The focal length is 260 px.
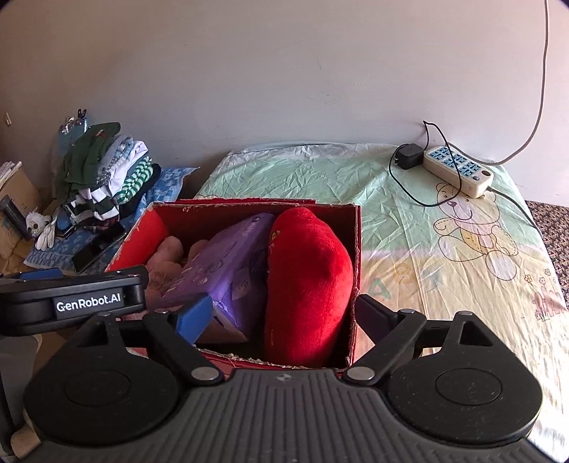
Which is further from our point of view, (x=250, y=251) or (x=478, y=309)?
(x=478, y=309)

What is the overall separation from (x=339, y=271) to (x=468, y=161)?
1.651 ft

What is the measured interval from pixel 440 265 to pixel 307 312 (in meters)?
0.278

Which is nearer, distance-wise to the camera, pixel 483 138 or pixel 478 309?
pixel 478 309

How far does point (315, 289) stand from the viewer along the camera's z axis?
17.8 centimetres

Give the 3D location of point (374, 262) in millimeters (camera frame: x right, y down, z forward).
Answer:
(131, 46, 374)

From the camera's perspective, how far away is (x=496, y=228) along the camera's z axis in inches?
14.66

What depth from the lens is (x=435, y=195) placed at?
1.502 feet

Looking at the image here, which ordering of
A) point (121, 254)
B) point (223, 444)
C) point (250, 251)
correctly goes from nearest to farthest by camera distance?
point (223, 444) < point (250, 251) < point (121, 254)

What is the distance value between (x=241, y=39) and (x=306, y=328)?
1.966 ft

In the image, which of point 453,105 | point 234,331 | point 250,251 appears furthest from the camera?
point 453,105

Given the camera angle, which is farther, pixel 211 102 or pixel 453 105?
pixel 211 102

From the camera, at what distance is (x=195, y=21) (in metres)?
0.457

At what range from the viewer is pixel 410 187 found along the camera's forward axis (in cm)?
48.2

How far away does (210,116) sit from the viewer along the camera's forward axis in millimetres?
642

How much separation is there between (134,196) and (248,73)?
40.7 cm

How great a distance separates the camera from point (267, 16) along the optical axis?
1.428 ft

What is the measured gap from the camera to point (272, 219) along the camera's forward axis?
0.997ft

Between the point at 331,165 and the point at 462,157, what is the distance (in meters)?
0.307

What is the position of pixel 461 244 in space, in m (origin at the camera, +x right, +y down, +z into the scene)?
(0.289, 0.022, 0.368)

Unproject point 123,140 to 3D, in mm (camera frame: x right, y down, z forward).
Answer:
(-398, -222, 540)

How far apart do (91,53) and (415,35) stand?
898mm

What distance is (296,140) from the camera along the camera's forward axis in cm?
64.5
